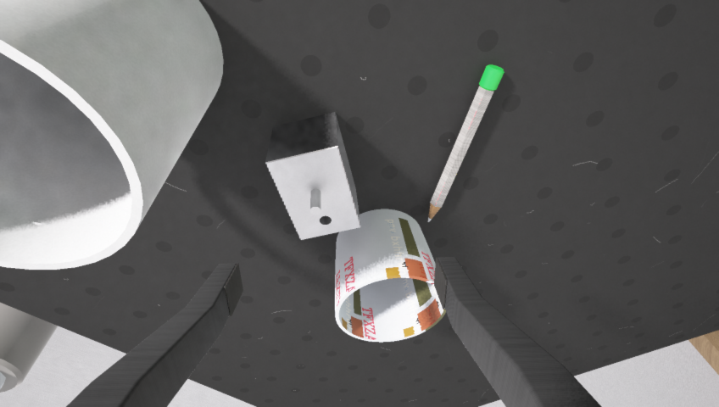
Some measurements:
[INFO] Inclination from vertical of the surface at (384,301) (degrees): 3
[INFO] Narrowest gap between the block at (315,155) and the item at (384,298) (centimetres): 2.2
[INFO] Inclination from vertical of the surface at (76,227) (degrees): 0
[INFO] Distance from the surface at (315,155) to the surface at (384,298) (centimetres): 15.4
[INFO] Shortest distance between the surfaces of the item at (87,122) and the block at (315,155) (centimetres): 3.6
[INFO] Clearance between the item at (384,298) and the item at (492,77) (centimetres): 0.8
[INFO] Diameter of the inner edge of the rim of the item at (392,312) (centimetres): 7.3
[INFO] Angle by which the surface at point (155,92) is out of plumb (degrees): 0
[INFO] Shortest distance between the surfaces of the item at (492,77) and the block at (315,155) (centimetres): 5.7
